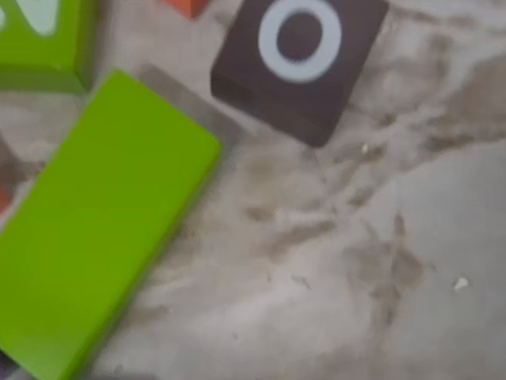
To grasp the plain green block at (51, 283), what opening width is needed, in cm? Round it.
About 3 centimeters, judging by the image.
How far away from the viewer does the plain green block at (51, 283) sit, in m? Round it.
About 0.10 meters from the camera.
